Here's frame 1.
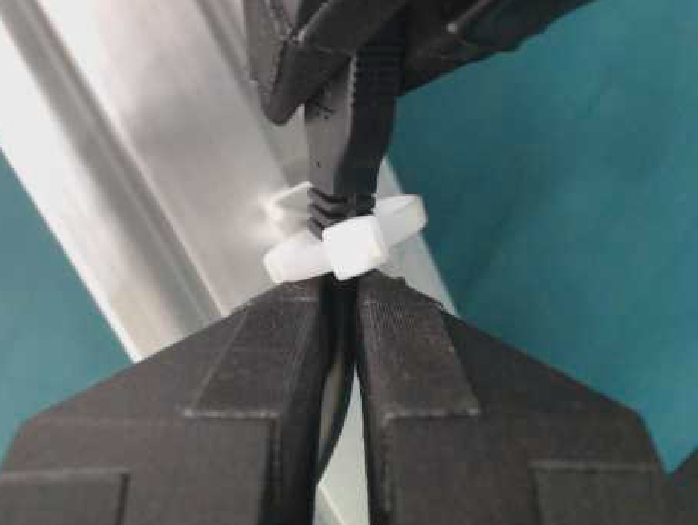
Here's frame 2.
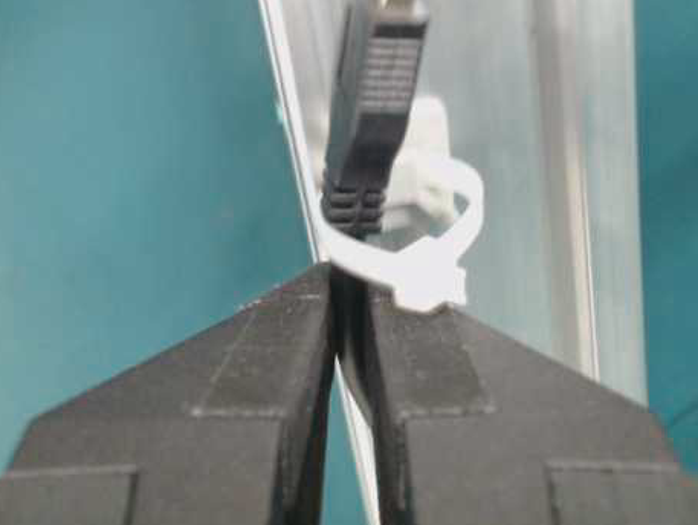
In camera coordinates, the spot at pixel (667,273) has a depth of 221 millimeters.
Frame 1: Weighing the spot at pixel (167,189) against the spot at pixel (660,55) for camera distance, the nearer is the spot at pixel (167,189).
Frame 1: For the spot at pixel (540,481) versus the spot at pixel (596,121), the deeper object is the spot at pixel (596,121).
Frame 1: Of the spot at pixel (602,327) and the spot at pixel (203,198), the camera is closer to the spot at pixel (203,198).
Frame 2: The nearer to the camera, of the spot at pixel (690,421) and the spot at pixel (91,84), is the spot at pixel (91,84).
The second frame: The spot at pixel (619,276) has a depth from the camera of 207 millimeters.
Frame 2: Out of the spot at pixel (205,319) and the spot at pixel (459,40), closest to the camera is the spot at pixel (459,40).
